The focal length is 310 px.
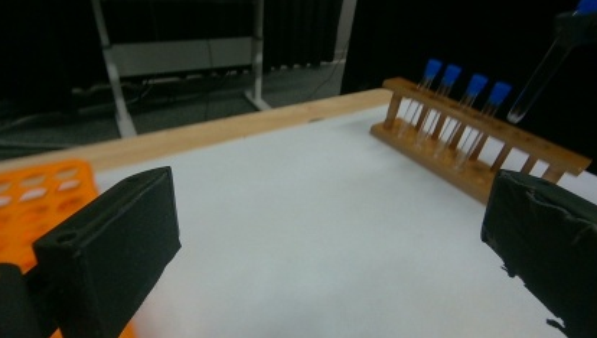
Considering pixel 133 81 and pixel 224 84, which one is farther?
pixel 224 84

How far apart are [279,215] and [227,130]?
21.8 centimetres

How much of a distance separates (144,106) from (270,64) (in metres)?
1.01

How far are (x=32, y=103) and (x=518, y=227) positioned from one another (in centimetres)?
192.6

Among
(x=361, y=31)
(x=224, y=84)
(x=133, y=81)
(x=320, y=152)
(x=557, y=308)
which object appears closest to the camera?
(x=557, y=308)

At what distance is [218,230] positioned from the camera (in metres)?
0.30

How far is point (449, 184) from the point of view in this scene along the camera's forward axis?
39.4 cm

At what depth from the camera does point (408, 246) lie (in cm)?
30.3

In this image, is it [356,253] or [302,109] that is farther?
[302,109]

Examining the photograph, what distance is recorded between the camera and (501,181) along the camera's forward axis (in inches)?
3.19

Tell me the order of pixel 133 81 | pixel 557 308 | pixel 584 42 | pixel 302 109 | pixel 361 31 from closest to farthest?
pixel 557 308 → pixel 584 42 → pixel 302 109 → pixel 361 31 → pixel 133 81

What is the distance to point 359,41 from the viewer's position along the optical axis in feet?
4.85

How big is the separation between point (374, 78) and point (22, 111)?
1.77 metres

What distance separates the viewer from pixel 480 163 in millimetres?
414

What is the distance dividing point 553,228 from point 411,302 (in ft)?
0.70

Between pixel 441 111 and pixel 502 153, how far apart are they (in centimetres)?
9.5

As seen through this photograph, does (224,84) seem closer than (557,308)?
No

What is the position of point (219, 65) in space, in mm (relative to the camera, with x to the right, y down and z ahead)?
(-448, -588, 1785)

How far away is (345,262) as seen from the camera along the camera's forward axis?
11.04 inches

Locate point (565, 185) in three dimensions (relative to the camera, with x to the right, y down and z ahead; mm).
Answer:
(362, 22, 418)

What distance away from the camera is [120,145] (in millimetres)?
426

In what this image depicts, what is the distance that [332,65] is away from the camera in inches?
108.39

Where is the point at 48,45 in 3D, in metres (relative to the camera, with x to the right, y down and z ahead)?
(-1.001, -0.494, 1.248)
